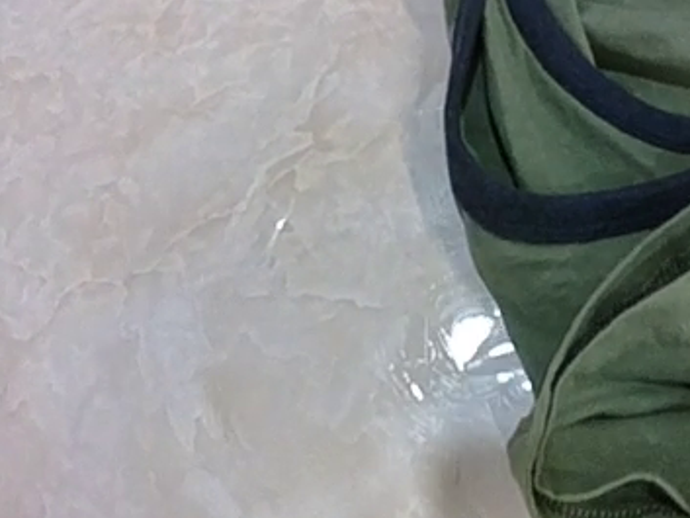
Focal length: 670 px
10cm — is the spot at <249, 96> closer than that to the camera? no
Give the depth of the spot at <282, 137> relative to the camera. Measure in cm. I'd say 26.6cm.
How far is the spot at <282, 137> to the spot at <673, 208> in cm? Best guess: 15.2cm.
